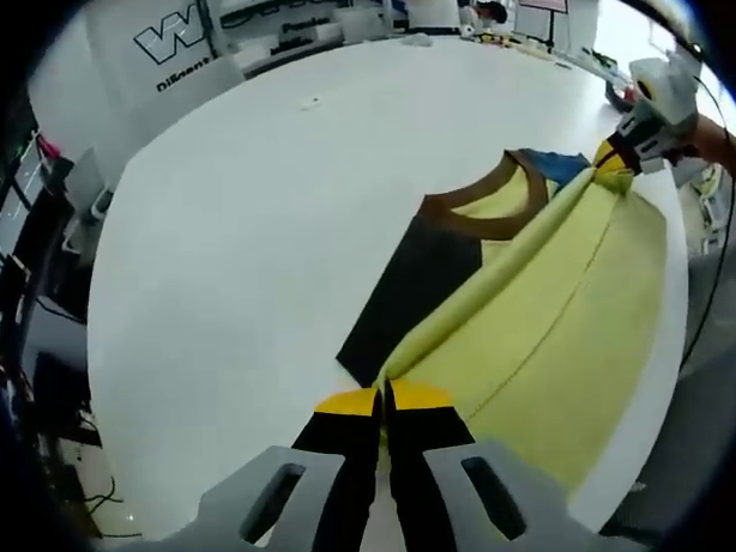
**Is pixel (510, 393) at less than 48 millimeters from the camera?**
no

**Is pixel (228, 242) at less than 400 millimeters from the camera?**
yes

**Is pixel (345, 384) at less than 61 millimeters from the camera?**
no

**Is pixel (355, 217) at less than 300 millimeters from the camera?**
yes

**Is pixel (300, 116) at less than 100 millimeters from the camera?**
no

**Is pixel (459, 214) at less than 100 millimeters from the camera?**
no

